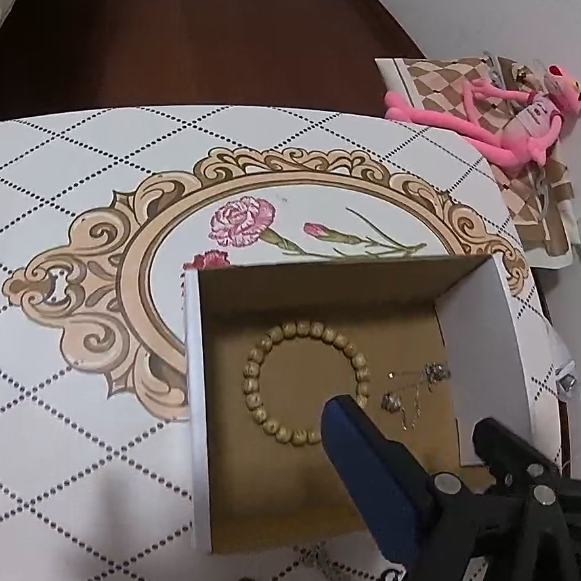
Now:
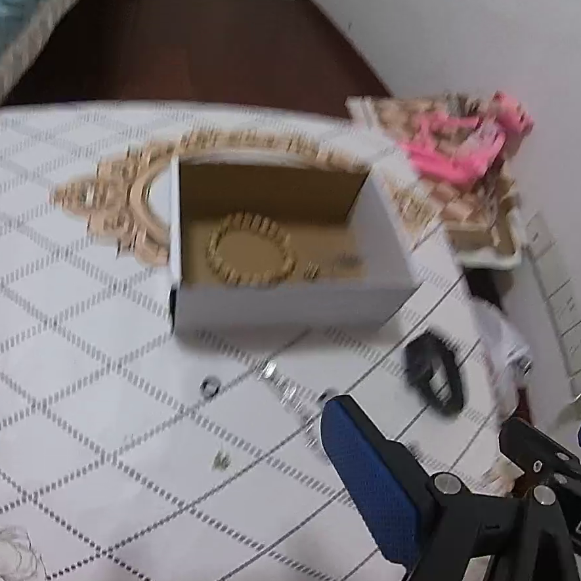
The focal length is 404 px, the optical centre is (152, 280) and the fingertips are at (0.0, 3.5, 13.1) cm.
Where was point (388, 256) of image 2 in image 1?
[501, 374]
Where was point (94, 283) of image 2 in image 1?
[79, 443]
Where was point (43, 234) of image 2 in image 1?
[0, 354]
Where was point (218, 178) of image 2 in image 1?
[259, 281]
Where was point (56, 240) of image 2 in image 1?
[19, 365]
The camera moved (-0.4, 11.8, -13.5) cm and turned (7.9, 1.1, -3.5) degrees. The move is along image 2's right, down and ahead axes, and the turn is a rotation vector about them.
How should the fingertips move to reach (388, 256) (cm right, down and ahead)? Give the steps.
Match in image 1: (501, 374)
Lens distortion: too large to triangulate
Estimated depth ≈ 28.9 cm
Right of the camera ≈ 19.3 cm
Down from the camera ≈ -2.0 cm
Offset = (right, down, depth) - fingertips = (19.3, -2.0, 28.9) - (0.0, 3.5, 13.1) = (19.3, -5.5, 15.8) cm
Would closing now pinch that exact spot? no
